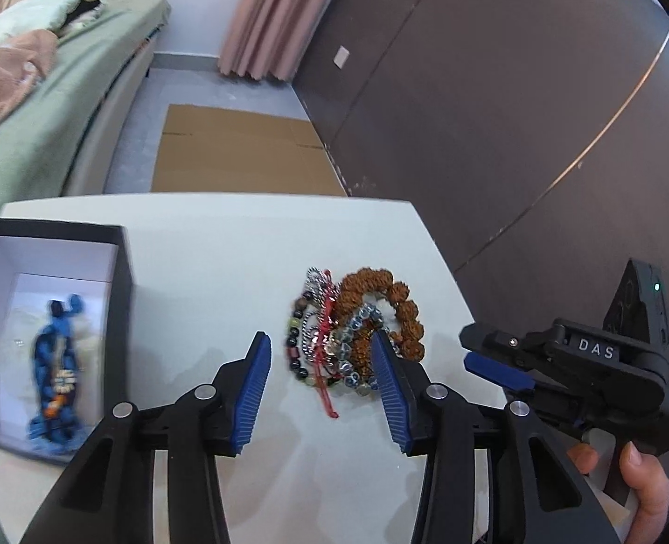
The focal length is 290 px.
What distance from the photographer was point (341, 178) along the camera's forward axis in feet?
3.598

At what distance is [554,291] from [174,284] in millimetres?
641

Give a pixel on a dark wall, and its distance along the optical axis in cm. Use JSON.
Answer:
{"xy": [483, 107], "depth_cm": 56.0}

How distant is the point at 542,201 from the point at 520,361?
0.527m

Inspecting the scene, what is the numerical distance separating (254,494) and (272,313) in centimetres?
12.3

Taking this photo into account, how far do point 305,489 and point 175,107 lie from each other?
1.324 meters

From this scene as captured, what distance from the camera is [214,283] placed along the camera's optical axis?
0.185 m

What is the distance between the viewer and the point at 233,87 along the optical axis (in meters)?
1.197

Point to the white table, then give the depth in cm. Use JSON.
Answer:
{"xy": [207, 265], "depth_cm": 18.9}

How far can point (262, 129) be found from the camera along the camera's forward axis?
1.081 metres

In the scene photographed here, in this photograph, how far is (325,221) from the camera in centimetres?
26.6

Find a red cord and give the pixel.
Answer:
[321,370]

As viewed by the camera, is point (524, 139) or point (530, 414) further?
point (524, 139)

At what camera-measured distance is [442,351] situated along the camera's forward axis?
0.798 feet

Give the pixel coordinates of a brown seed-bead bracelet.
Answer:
(399, 306)

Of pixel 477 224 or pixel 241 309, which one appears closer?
pixel 241 309

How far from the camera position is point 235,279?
0.195 metres

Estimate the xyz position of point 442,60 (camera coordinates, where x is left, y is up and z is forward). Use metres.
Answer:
(-0.326, 0.612, 0.627)

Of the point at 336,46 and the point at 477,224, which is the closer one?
the point at 477,224

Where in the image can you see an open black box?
[46, 331]

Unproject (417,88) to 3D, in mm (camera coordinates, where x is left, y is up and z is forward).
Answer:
(-263, 559, 724)

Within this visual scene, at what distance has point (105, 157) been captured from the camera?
1.602 ft

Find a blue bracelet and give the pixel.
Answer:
[58,368]
